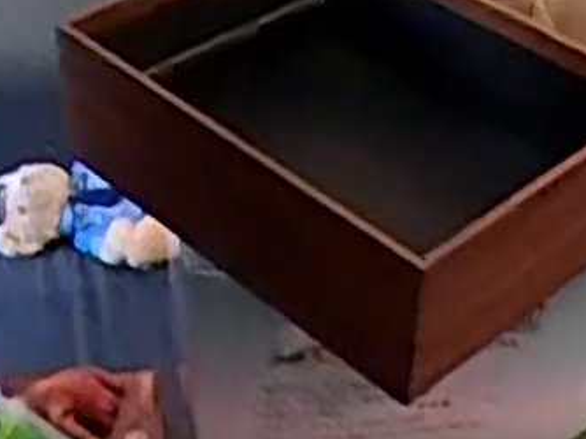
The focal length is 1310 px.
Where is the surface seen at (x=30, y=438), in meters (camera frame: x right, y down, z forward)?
(-0.231, 0.192, 1.183)

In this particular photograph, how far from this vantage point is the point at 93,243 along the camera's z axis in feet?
5.923

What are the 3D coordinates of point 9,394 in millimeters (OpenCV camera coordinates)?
(-261, 160, 1236)

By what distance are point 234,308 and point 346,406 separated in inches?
4.85

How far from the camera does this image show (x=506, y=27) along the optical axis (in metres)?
0.908

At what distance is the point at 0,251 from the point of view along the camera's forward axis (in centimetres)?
184.4

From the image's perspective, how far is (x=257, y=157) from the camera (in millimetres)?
783

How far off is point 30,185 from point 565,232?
1.160 metres

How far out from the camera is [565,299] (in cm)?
89.0

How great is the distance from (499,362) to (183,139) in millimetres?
281

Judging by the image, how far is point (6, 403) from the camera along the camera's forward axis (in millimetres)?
1213

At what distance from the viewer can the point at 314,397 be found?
3.075 feet

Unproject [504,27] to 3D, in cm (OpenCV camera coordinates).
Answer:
(14.9, -13.5, 90.7)

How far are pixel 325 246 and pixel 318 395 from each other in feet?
0.643

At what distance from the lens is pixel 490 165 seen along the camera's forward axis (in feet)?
2.913

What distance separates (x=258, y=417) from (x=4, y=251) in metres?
0.967

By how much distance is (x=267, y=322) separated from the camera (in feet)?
2.914
